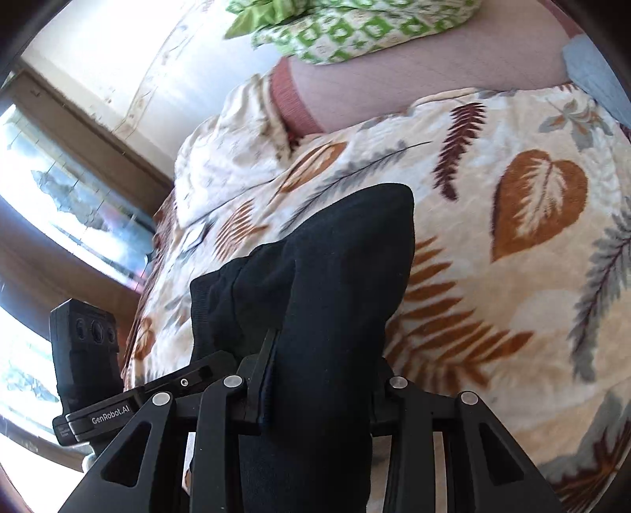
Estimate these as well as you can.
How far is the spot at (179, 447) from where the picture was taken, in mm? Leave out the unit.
55
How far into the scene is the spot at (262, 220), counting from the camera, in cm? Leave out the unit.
40
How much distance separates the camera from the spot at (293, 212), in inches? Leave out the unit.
15
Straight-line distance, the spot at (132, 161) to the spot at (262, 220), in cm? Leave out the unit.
106
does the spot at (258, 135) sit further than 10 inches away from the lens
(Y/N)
Y.
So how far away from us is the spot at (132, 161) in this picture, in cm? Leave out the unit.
88
